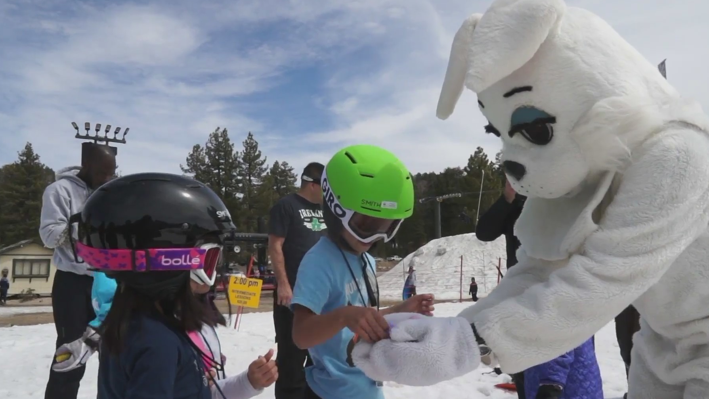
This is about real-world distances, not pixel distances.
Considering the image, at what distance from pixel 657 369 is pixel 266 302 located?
17258mm

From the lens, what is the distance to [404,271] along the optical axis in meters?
26.8

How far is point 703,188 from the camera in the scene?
1308 mm

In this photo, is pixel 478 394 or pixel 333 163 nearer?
pixel 333 163

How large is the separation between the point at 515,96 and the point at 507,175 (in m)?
0.25

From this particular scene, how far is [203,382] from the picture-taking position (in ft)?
5.96

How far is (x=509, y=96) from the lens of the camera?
153 cm

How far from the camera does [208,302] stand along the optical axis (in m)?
2.20

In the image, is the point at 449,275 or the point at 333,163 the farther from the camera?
the point at 449,275

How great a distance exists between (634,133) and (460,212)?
44446 mm

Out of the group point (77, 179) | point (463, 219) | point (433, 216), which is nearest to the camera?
point (77, 179)

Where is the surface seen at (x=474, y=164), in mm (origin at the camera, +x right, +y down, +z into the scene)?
(10540, -3047, 44372)

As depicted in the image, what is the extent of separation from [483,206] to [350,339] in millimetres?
42394

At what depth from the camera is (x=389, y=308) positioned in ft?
7.93

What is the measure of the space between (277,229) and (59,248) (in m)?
1.55

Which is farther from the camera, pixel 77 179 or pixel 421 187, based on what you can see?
pixel 421 187

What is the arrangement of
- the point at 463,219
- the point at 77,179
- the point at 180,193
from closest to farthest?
the point at 180,193
the point at 77,179
the point at 463,219

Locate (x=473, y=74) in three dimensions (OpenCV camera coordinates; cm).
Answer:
(34, -36, 145)

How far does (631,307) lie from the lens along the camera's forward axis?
318 centimetres

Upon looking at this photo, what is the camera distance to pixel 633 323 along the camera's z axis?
3573 mm

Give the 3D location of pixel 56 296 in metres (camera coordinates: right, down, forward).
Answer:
(-1.96, 0.64, 3.30)

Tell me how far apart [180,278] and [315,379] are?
763 millimetres

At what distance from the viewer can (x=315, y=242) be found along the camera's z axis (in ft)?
13.5
